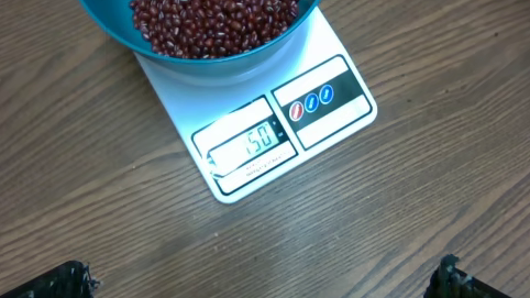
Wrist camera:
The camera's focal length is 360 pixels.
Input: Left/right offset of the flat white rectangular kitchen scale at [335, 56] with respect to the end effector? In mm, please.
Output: right by 59
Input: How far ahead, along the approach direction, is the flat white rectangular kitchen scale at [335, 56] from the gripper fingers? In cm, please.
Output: 23.2
